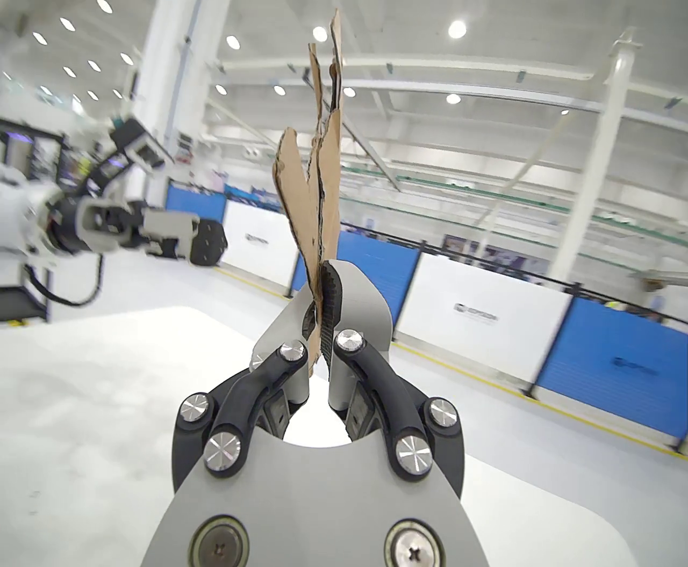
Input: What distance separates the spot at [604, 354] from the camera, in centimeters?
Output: 204.8cm
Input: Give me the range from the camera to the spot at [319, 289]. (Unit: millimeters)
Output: 120mm
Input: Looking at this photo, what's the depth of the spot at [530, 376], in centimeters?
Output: 228.0cm
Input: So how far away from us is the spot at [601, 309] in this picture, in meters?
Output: 2.060m
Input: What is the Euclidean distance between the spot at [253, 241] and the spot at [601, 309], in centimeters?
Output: 345.4cm
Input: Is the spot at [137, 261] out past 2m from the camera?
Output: Yes
